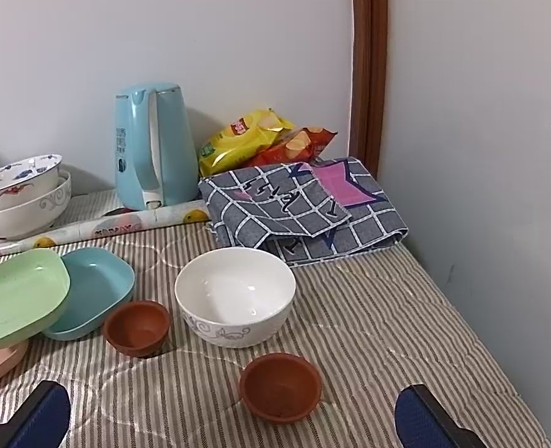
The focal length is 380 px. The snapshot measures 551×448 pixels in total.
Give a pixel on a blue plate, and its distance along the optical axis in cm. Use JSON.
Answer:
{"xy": [95, 291], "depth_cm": 44.3}

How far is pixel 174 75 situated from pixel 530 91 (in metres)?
0.59

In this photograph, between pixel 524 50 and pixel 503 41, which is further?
pixel 503 41

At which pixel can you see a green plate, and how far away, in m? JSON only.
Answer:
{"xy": [17, 297], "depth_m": 0.385}

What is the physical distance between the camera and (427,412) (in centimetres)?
8.7

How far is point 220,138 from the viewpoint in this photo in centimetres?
69.4

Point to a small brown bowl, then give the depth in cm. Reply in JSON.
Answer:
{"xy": [136, 328], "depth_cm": 38.8}

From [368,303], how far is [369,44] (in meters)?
0.54

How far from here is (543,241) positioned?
41.5 cm

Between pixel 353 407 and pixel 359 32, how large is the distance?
68.8 centimetres

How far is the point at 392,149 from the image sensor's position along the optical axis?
2.504 ft

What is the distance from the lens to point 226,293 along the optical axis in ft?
1.39

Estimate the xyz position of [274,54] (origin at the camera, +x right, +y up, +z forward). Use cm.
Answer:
(0.6, 33.7, 71.1)

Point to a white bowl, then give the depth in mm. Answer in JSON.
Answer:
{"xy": [234, 297], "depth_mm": 424}

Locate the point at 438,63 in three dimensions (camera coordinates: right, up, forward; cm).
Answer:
(27.7, 27.5, 56.4)

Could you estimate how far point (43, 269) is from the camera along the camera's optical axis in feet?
1.35

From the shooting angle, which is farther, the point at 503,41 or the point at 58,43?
the point at 58,43

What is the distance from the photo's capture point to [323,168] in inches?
24.41

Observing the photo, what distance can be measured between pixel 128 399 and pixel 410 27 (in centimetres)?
72.3

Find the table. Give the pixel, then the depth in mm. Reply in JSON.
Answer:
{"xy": [474, 393], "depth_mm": 336}

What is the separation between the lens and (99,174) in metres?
0.71

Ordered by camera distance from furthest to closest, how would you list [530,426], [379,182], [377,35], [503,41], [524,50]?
[379,182] → [377,35] → [503,41] → [524,50] → [530,426]
